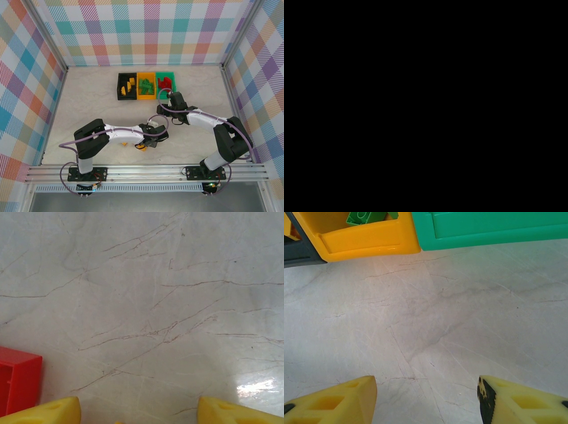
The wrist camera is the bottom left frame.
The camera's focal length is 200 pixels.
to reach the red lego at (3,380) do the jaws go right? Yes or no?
no
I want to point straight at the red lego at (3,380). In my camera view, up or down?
up
